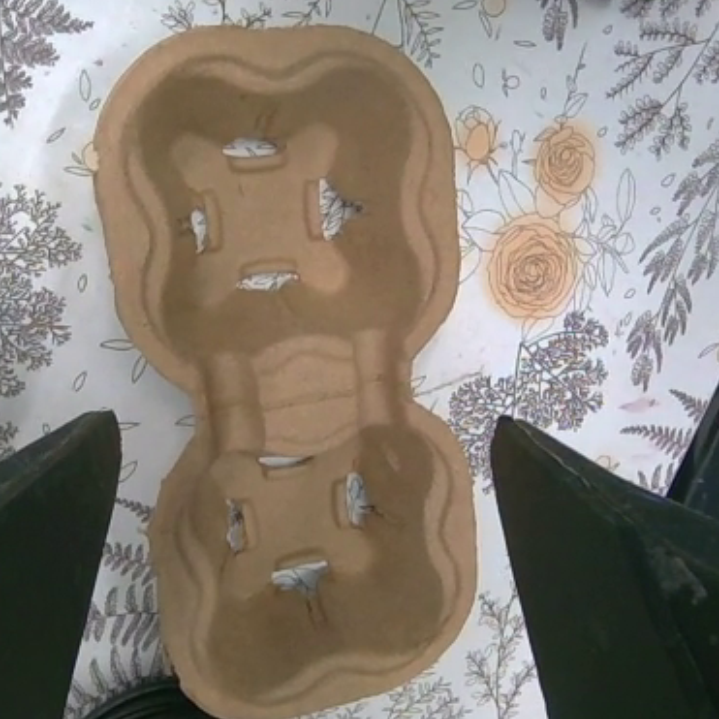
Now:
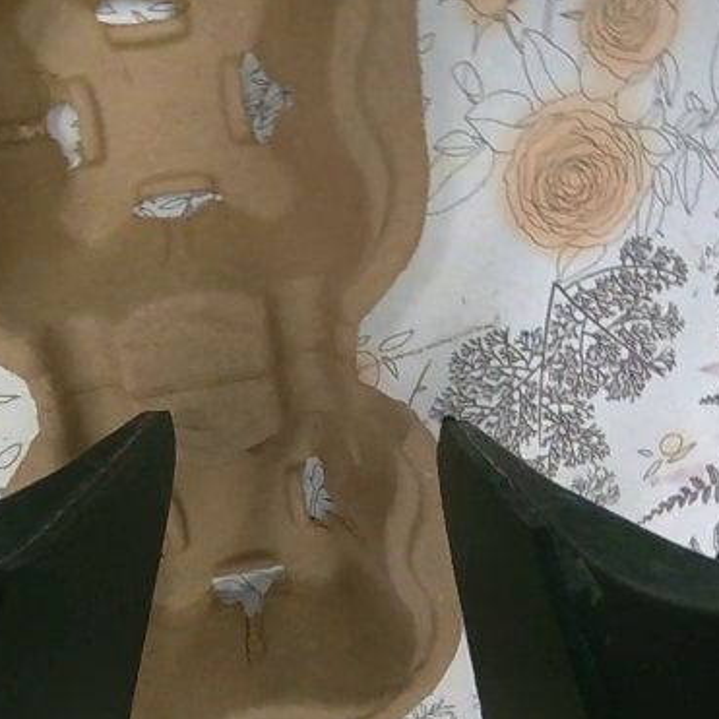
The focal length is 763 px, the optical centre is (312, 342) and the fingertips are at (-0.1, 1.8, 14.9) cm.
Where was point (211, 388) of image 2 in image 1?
[316, 402]
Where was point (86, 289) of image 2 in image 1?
[220, 335]
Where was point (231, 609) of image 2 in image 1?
[290, 593]
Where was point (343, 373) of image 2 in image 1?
[402, 394]
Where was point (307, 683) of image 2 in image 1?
[361, 640]
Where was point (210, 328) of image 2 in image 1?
[319, 360]
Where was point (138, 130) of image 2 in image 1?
[245, 228]
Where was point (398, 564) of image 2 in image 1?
[432, 537]
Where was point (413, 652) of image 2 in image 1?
[441, 609]
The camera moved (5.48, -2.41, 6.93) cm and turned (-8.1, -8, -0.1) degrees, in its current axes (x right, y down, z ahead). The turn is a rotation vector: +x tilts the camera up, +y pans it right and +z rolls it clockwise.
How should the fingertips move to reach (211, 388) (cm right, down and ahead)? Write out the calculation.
Match in image 1: (316, 402)
Lens distortion: small
Corrected for the turn = (316, 402) rotated by (8.1, 8, 0.1) degrees = (423, 294)
Disparity in x = 423 - 211 = 212 px
Pixels from centre = 423 - 312 = 111 px
Depth = (focal length * move right - pixels from centre * move ahead) / disparity = (763 * 5.48 - 111 * 6.93) / 212 = (4181.24 - 769.23) / 212 = 3412.01 / 212 = 16.1 cm
Right of the camera = (x - centre x) * depth / focal length = (211 - 312) * 16.1 / 763 = -2.1 cm
Down from the camera = (y - centre y) * depth / focal length = (388 - 342) * 16.1 / 763 = 1.0 cm
Offset = (right, down, depth) - fingertips = (-2.1, 1.0, 16.1) - (-0.1, 1.8, 14.9) = (-2.0, -0.8, 1.2) cm
Would the fingertips close on that exact spot? maybe
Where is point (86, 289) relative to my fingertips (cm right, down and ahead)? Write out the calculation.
Match in image 1: (220, 335)
Lens distortion: small
Corrected for the turn = (220, 335) rotated by (8.1, 8, 0.1) degrees = (327, 226)
Disparity in x = 327 - 86 = 241 px
Pixels from centre = 327 - 312 = 15 px
Depth = (focal length * move right - pixels from centre * move ahead) / disparity = (763 * 5.48 - 15 * 6.93) / 241 = (4181.24 - 103.95) / 241 = 4077.29 / 241 = 16.9 cm
Right of the camera = (x - centre x) * depth / focal length = (86 - 312) * 16.9 / 763 = -5.0 cm
Down from the camera = (y - centre y) * depth / focal length = (289 - 342) * 16.9 / 763 = -1.2 cm
Offset = (right, down, depth) - fingertips = (-5.0, -1.2, 16.9) - (-0.1, 1.8, 14.9) = (-4.9, -3.0, 2.0) cm
Would the fingertips close on that exact spot? no
